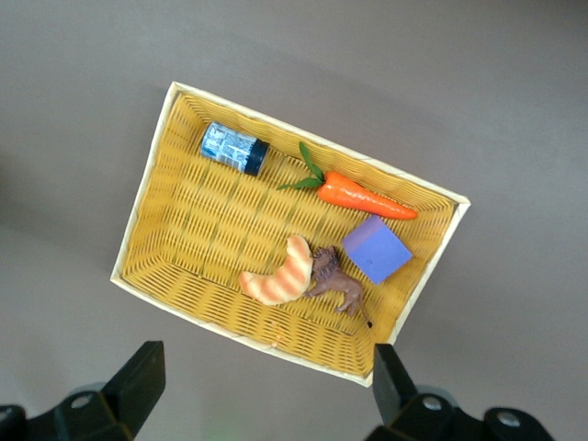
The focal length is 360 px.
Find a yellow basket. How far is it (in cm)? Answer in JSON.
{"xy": [207, 220], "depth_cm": 51.8}
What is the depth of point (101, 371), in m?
0.58
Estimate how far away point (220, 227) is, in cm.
52.0
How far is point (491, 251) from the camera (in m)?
0.52
